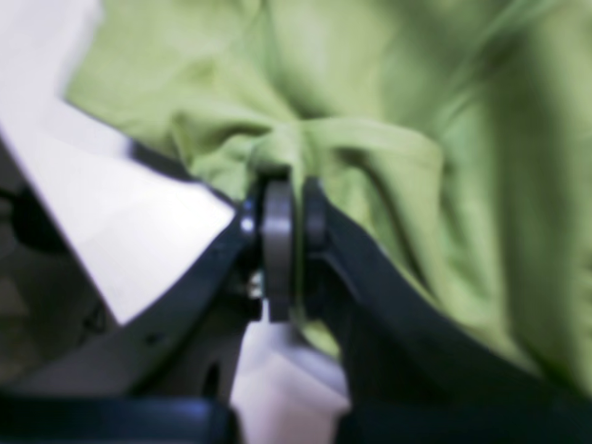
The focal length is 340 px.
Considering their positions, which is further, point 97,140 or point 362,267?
point 97,140

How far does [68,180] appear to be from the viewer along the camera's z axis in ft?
0.516

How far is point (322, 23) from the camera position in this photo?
0.491ft

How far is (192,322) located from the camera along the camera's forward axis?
61 millimetres

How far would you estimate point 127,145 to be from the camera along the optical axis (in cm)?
16.1

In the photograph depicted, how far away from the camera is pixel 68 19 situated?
0.550 feet

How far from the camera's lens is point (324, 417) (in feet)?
0.501

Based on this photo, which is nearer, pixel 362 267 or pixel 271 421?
pixel 362 267

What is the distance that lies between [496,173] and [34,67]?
22.1 cm

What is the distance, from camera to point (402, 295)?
0.067m

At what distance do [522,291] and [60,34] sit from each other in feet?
0.809

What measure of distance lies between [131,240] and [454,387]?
0.147m

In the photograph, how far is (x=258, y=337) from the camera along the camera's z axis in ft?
0.515

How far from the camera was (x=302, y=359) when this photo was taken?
156mm

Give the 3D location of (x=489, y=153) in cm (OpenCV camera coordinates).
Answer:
(8.3, -2.9, 14.5)

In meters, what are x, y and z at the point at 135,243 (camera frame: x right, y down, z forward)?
(-0.074, 0.010, 0.156)

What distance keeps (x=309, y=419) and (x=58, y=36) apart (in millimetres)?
221

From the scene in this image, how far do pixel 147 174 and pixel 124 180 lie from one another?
0.011m

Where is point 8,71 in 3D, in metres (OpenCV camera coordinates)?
(-0.141, -0.074, 0.162)

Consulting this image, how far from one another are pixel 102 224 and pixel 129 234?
0.044ft
